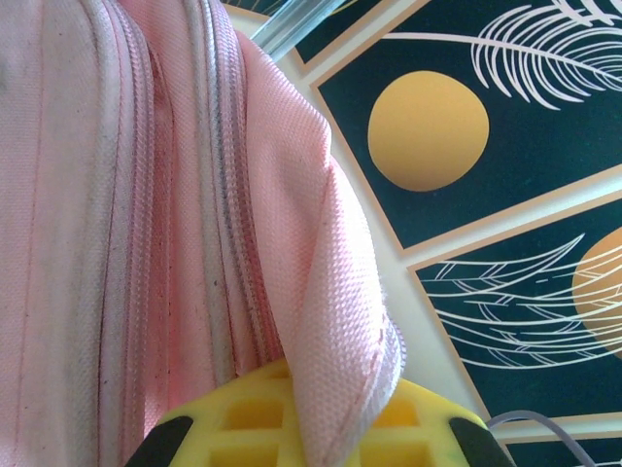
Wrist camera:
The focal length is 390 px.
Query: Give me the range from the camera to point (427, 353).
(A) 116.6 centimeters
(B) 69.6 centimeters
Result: (B)
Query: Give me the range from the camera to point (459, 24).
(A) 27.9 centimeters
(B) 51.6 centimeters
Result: (B)
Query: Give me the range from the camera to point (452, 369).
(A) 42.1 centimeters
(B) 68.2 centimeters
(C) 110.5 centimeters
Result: (B)
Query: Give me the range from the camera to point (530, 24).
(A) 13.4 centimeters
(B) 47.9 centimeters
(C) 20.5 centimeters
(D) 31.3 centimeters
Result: (B)
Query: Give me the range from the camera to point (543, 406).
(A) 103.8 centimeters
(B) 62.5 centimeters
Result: (B)
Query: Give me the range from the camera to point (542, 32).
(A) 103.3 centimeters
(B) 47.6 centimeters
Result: (B)
